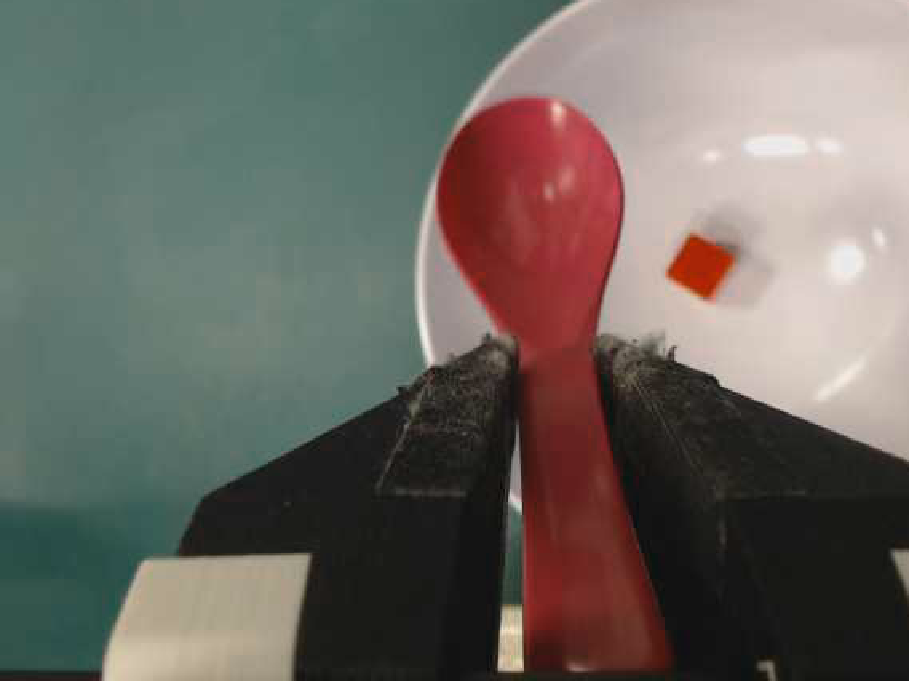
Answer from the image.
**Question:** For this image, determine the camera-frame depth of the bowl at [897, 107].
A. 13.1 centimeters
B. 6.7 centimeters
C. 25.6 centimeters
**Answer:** C

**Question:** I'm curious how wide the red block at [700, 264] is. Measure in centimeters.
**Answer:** 1.4 centimeters.

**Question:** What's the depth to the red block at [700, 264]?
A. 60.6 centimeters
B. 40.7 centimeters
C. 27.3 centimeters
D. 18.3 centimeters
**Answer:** C

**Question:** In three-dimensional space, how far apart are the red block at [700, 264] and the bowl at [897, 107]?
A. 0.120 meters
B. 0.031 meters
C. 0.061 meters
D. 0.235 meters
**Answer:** C

